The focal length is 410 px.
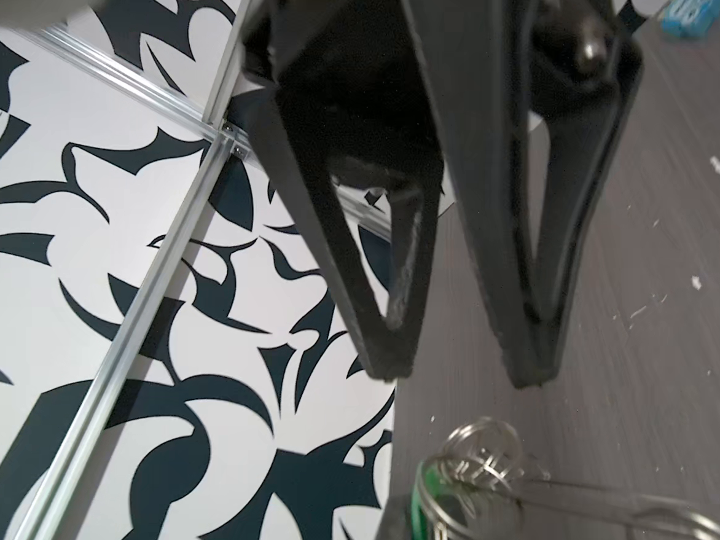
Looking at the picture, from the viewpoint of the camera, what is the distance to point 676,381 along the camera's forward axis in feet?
1.050

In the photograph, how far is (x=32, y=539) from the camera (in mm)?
448

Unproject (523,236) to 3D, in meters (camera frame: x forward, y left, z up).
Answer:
(0.078, -0.033, 0.006)

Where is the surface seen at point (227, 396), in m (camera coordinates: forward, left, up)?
(0.632, 0.187, -0.174)

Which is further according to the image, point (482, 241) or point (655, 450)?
point (655, 450)

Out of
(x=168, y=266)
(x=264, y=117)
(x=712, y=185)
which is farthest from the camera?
(x=168, y=266)

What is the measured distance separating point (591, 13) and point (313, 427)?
66.4 cm

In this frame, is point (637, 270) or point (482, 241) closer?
point (482, 241)

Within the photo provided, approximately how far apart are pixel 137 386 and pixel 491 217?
24.16 inches

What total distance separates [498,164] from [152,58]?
84.5 cm

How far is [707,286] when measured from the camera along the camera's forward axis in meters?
0.325

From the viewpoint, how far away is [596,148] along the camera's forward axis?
9.2 cm

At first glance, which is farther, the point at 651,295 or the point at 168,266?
the point at 168,266

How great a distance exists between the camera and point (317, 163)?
0.374 feet

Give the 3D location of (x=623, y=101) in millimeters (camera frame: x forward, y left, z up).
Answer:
(93, -64, 38)

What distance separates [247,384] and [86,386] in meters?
0.193

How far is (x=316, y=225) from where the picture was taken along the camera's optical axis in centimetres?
11.2

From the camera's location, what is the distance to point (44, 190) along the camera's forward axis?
2.110 feet

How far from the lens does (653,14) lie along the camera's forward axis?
20.19 inches

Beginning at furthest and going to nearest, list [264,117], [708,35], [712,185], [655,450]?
1. [708,35]
2. [712,185]
3. [655,450]
4. [264,117]

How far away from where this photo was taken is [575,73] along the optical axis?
0.300 ft

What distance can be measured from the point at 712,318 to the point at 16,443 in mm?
707

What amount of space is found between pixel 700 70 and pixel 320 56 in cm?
52.2
